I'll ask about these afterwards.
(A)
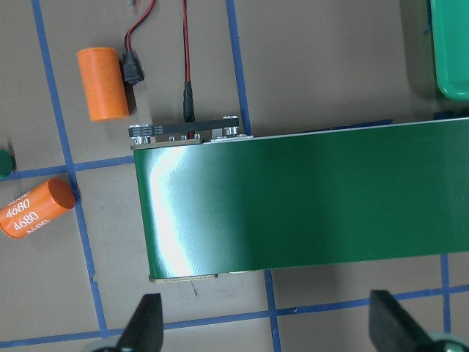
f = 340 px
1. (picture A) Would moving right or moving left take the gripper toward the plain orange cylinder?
Left
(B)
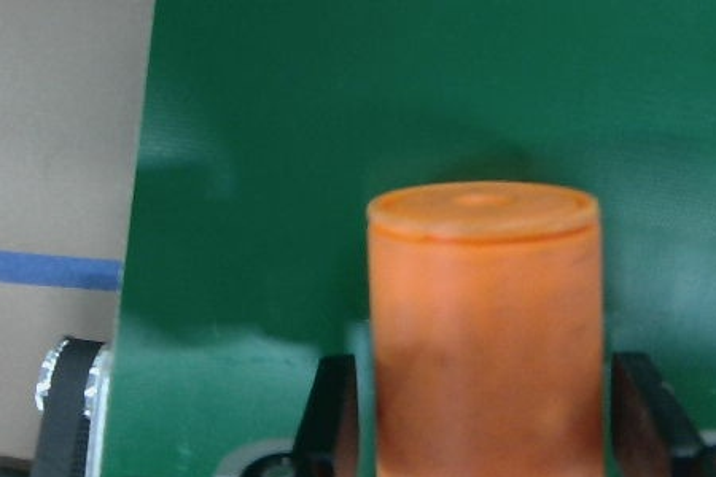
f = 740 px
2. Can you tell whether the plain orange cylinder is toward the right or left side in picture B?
Right
